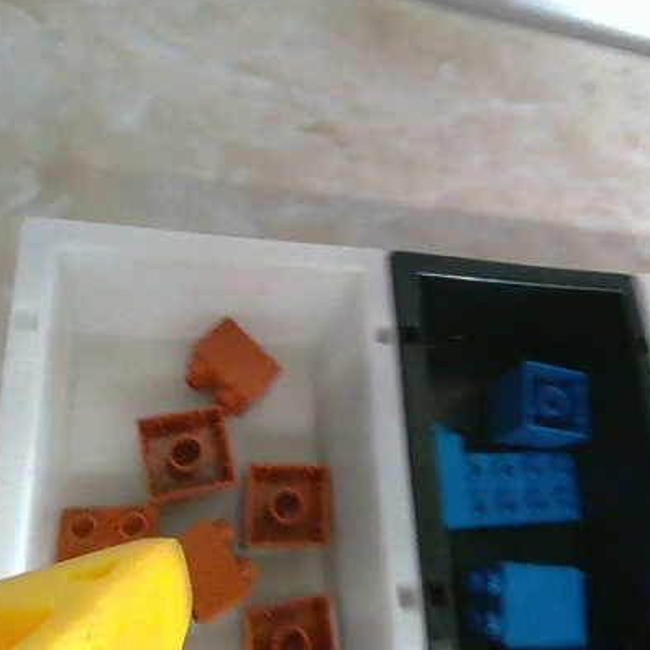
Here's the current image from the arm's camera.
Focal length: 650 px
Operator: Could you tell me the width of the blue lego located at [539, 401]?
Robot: 4.6 cm
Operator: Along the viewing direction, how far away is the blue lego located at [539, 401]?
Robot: 29.4 cm
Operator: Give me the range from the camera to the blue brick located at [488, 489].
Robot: 28.9 cm
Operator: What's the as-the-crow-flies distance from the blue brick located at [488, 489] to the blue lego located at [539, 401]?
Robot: 4.6 cm
